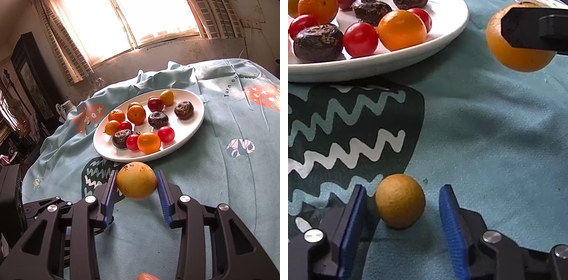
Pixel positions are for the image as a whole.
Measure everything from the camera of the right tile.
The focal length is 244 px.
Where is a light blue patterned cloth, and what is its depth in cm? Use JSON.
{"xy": [521, 154], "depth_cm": 15.0}
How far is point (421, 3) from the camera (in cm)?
25.9
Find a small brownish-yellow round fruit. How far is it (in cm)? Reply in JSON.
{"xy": [400, 201], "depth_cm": 11.1}
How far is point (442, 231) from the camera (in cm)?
11.9
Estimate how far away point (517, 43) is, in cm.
9.2
